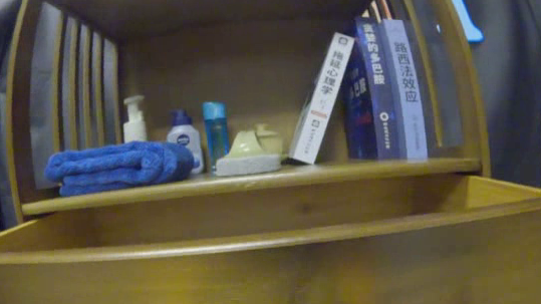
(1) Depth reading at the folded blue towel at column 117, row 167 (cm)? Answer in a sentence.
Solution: Measured from the camera, the folded blue towel at column 117, row 167 is 37.1 centimetres away.
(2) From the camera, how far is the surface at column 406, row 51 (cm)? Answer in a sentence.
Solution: The surface at column 406, row 51 appears at a camera distance of 45.9 centimetres.
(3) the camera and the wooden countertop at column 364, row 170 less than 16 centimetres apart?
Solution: no
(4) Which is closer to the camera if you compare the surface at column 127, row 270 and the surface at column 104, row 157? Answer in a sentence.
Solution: Weighing the surface at column 127, row 270 against the surface at column 104, row 157 for camera distance, the nearer is the surface at column 127, row 270.
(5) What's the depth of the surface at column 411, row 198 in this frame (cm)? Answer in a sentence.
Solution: In camera coordinates, the surface at column 411, row 198 has a depth of 41.2 centimetres.
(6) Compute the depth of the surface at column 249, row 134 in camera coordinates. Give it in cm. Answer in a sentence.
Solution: The camera sees the surface at column 249, row 134 at a depth of 42.2 centimetres.
